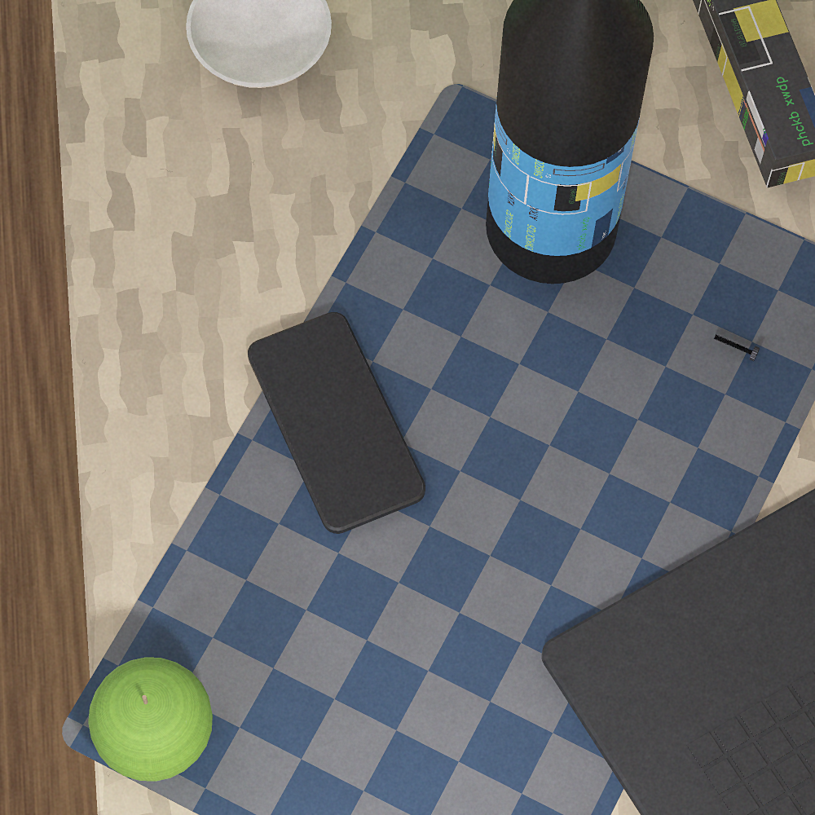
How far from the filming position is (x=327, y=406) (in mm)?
1547

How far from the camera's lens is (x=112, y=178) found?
1.624 m

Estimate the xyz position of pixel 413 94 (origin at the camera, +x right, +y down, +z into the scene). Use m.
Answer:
(0.004, -0.215, 1.654)

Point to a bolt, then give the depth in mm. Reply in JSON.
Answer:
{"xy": [739, 347], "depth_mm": 1570}

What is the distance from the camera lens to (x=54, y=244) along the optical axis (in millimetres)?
2468

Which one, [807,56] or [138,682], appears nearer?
[138,682]

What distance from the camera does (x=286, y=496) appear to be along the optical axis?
5.019 ft

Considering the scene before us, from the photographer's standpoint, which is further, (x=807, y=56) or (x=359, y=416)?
(x=807, y=56)

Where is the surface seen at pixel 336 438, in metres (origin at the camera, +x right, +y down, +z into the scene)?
(-0.046, 0.020, 1.538)

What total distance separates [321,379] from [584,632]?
23.9 centimetres

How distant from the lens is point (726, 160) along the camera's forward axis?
64.39 inches

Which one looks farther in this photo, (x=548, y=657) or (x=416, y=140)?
(x=416, y=140)

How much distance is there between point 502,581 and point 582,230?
9.00 inches

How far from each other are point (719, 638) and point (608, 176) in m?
0.292

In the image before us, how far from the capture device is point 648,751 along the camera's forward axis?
1.452 meters

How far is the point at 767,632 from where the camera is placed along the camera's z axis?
148.4 centimetres

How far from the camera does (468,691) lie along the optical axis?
147.9cm

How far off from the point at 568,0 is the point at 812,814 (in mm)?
503
